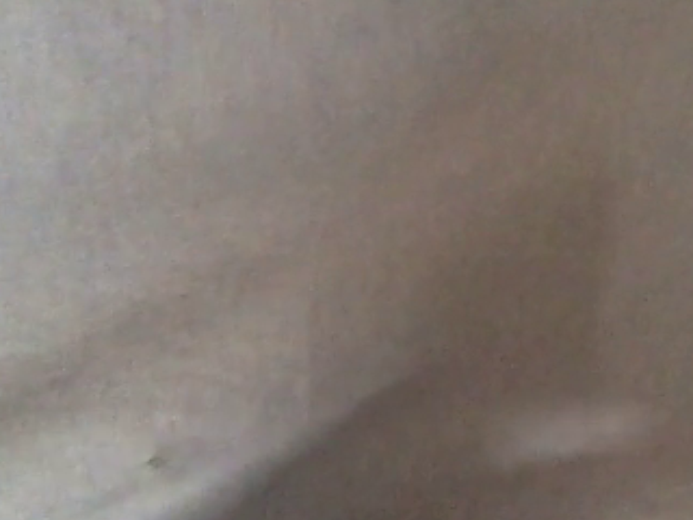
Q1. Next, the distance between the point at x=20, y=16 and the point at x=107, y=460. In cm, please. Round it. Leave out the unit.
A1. 6

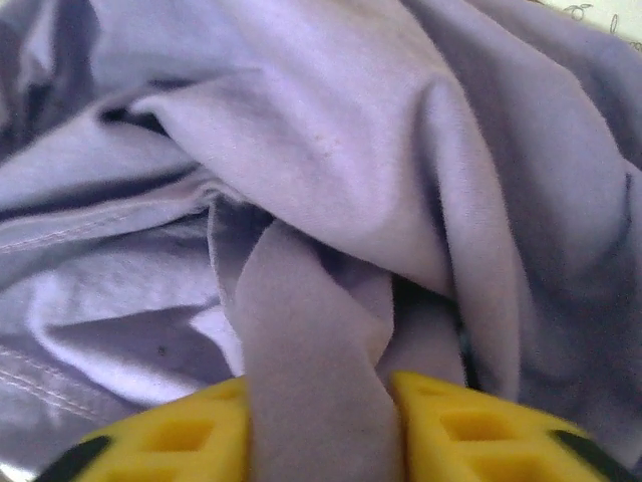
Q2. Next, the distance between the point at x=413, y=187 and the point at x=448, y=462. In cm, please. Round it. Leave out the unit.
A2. 5

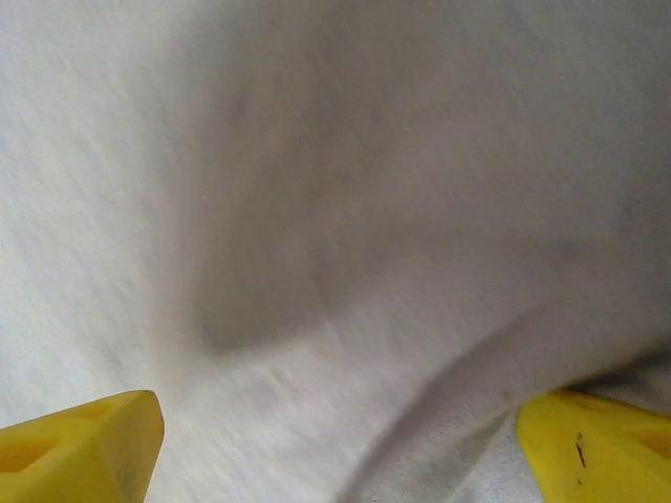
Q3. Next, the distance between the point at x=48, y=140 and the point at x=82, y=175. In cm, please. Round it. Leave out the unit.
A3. 2

